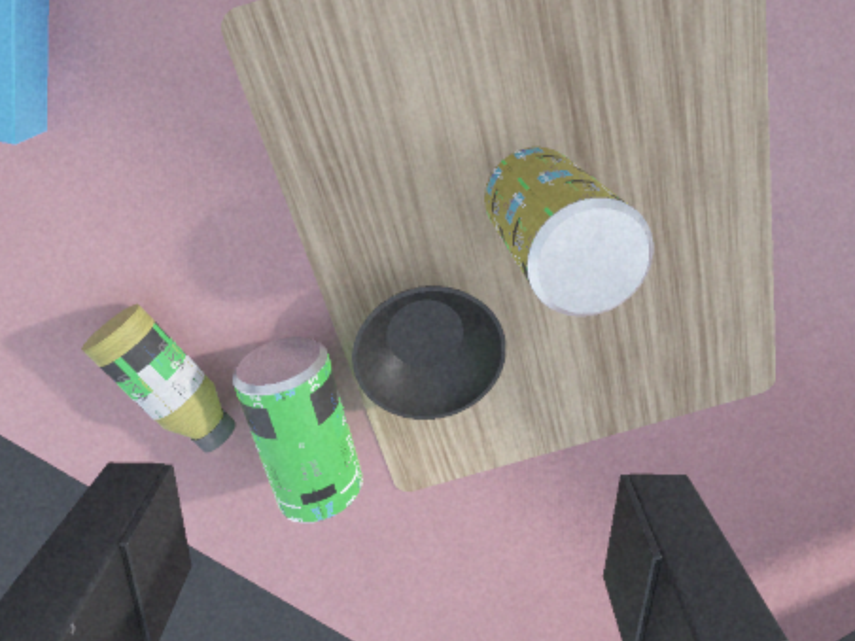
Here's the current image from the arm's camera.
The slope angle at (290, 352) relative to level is 90°.
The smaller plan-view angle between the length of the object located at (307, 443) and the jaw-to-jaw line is 79°.
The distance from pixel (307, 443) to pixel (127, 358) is 12.9 cm.
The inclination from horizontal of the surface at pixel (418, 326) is 0°.
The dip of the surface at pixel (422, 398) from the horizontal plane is 56°.
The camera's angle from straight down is 29°.
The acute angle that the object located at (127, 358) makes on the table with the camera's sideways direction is 59°.
